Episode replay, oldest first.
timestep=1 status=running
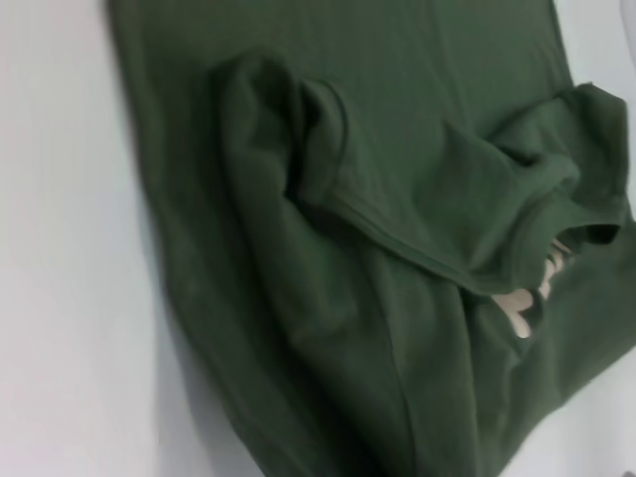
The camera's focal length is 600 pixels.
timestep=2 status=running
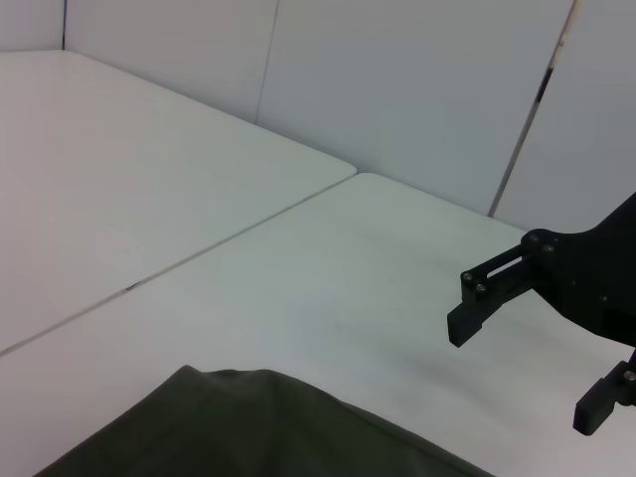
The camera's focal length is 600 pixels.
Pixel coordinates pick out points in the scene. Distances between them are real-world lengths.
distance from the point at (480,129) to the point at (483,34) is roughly 0.117 m
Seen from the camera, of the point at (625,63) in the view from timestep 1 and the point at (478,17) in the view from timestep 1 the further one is the point at (625,63) in the view from timestep 1.
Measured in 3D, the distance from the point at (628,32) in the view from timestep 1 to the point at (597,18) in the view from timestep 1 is 0.128 m.
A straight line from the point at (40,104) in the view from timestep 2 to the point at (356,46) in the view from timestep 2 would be 0.420 m long.
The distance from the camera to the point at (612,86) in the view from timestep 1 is 0.766 m.
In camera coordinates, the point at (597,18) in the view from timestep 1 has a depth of 0.779 m.
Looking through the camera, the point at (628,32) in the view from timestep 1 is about 0.871 m away.
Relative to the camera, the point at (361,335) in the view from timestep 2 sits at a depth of 0.497 m.
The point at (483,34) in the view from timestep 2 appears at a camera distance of 0.749 m.
